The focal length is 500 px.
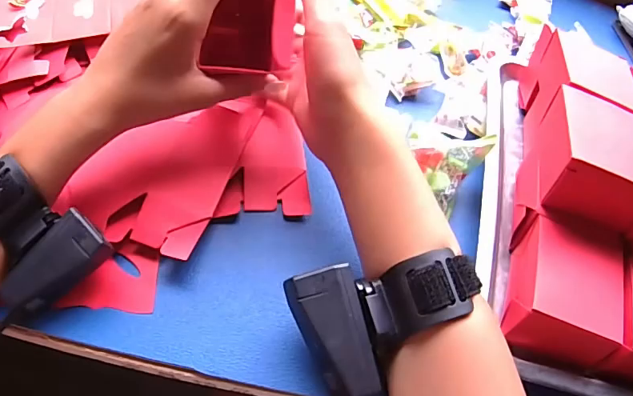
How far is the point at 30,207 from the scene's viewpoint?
9.73 inches

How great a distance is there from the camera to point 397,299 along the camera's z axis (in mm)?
240

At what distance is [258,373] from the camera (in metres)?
0.26

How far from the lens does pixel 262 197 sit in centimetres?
32.9

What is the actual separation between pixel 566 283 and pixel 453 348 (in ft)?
0.29

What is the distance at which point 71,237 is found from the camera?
9.82 inches

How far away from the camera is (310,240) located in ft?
1.05

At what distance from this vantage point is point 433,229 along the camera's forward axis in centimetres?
24.8

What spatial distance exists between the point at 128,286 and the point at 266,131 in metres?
0.15

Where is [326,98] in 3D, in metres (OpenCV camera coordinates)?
(0.007, -0.056, 0.275)

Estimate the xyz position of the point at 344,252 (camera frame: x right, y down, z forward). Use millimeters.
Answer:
(18, 35, 318)

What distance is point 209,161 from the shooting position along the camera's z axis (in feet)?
1.07

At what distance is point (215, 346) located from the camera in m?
0.27

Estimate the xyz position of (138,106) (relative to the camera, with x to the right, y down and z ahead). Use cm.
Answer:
(-10.0, -5.5, 26.7)
